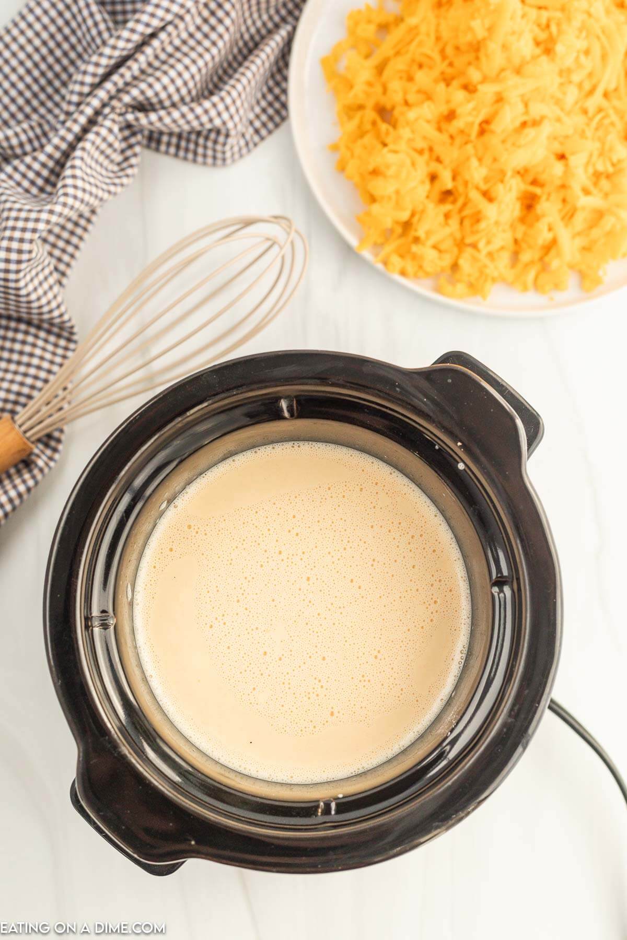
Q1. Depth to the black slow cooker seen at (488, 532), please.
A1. ~52.5 centimetres.

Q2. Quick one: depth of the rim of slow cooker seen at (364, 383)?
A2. ~50.8 centimetres.

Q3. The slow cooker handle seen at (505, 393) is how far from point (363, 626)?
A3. ~15.6 centimetres.

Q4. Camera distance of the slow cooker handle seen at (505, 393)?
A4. ~50.6 centimetres.

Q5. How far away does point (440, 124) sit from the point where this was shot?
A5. ~58.6 centimetres.

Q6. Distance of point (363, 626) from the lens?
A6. ~57.6 centimetres.

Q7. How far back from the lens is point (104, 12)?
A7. ~63.0 centimetres.

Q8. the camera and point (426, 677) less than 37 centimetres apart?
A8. Nope.

